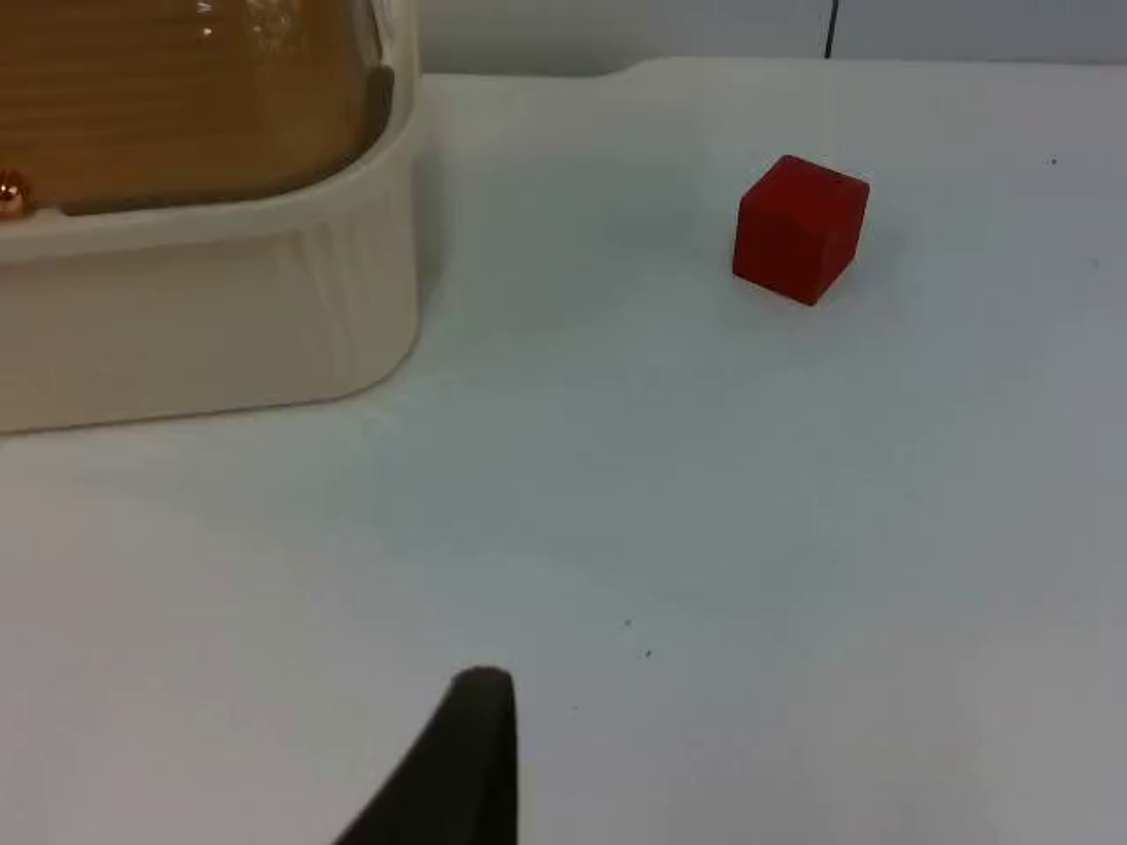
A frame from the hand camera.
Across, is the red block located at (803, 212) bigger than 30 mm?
Yes.
